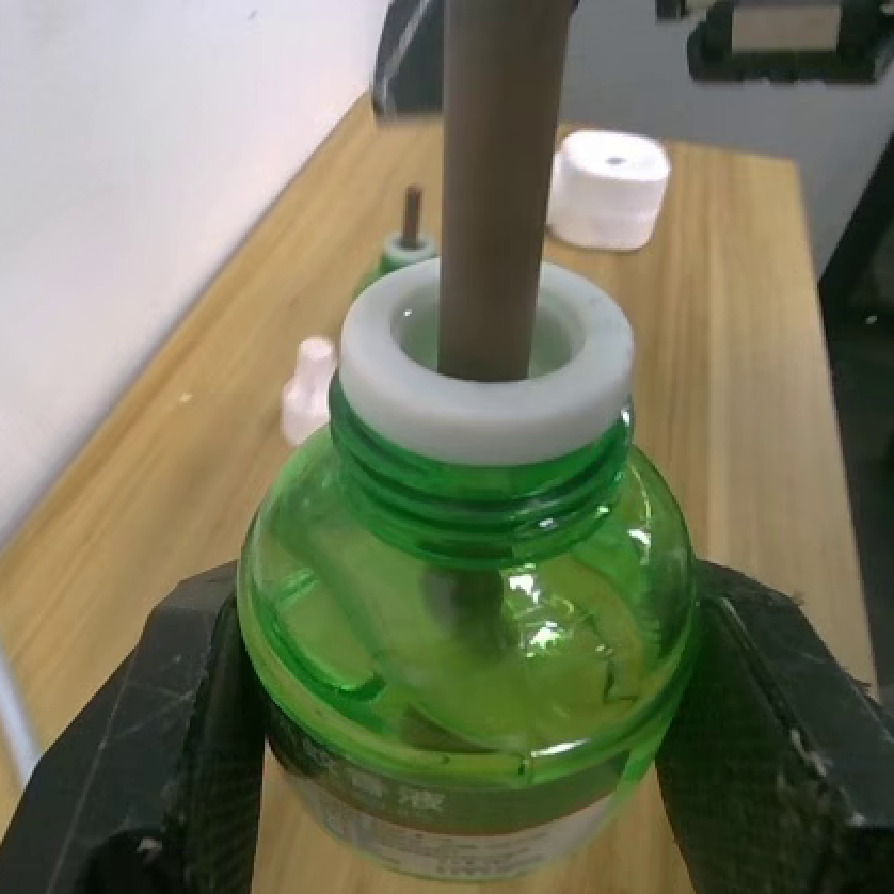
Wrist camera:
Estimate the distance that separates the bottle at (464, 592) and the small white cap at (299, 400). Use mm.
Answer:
276 millimeters
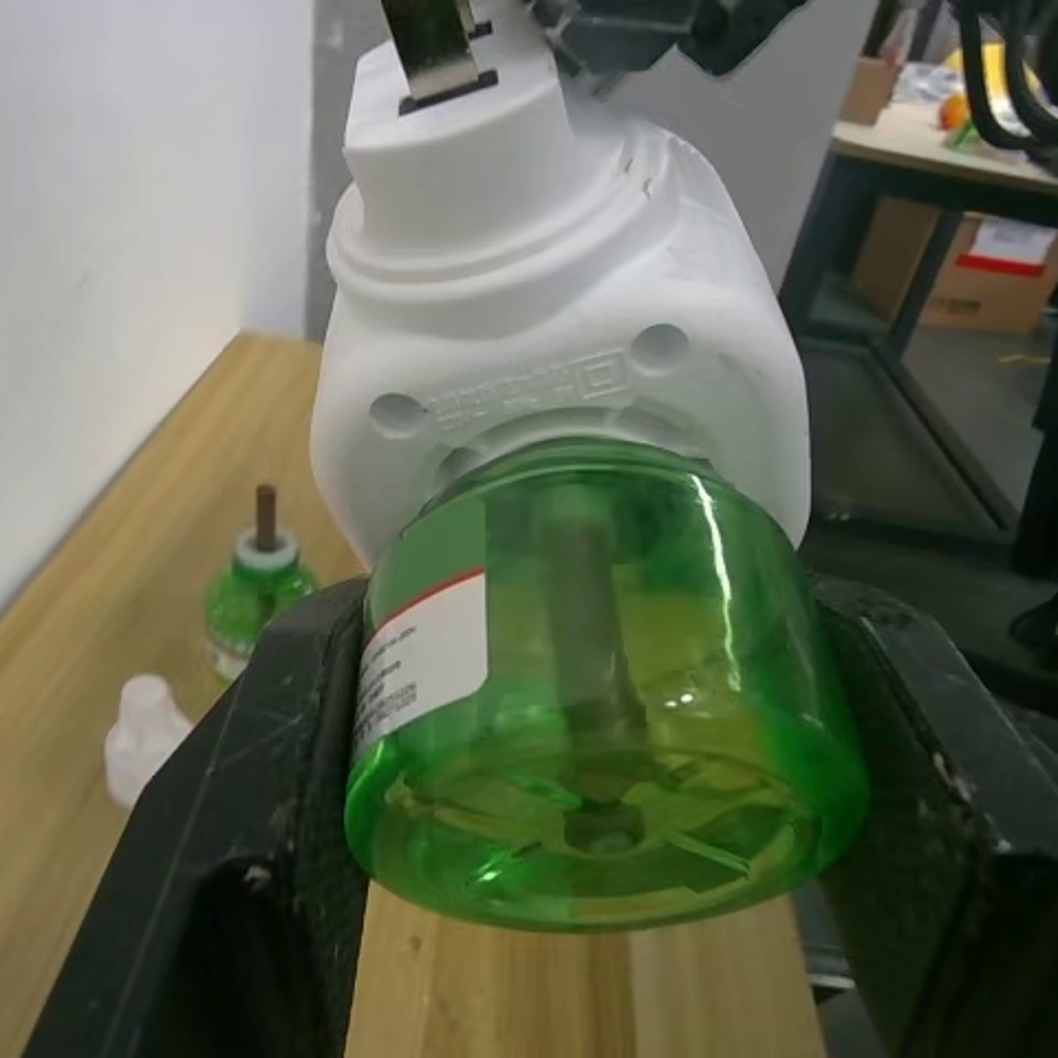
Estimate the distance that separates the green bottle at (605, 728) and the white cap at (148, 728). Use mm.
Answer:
251 millimeters
